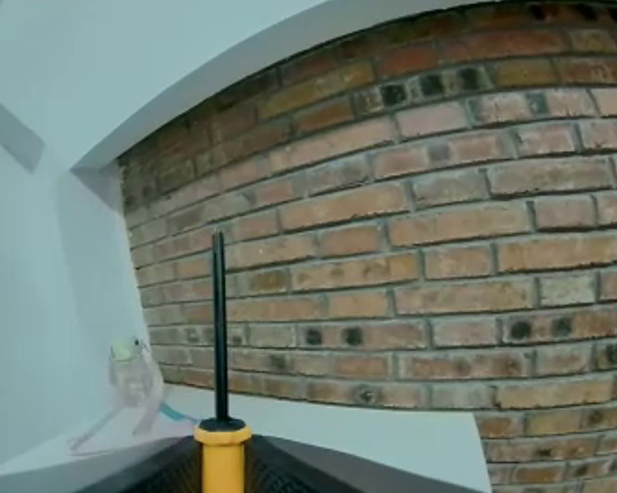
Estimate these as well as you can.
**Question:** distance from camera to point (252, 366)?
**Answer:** about 22.9 inches

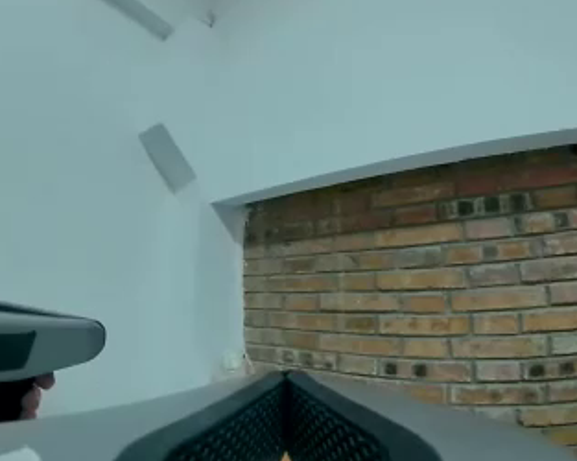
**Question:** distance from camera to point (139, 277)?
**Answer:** about 30.5 inches

